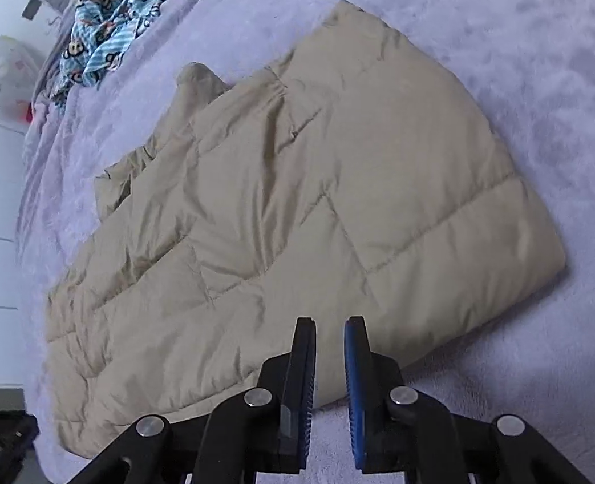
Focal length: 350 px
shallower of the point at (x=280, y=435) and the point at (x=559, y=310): The point at (x=280, y=435)
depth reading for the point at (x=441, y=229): 15.1 centimetres
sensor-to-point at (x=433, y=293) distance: 14.8 centimetres
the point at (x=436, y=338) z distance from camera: 15.1 centimetres
